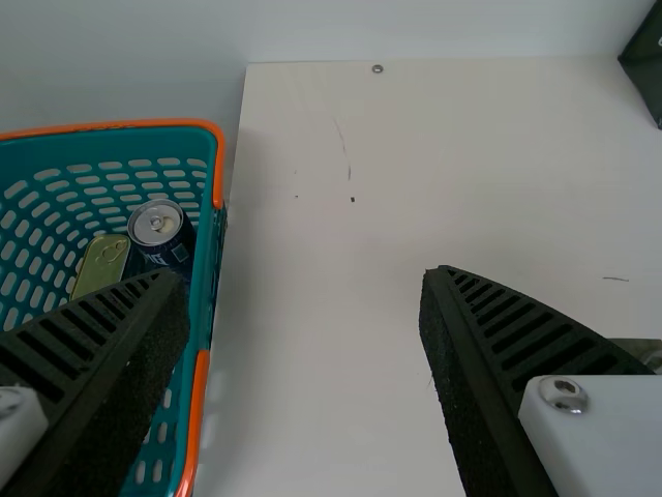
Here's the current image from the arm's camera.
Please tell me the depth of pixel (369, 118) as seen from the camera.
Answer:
48 cm.
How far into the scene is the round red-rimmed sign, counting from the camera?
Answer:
I don't see any round red-rimmed sign in this image.
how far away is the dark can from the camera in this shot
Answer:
39 cm.
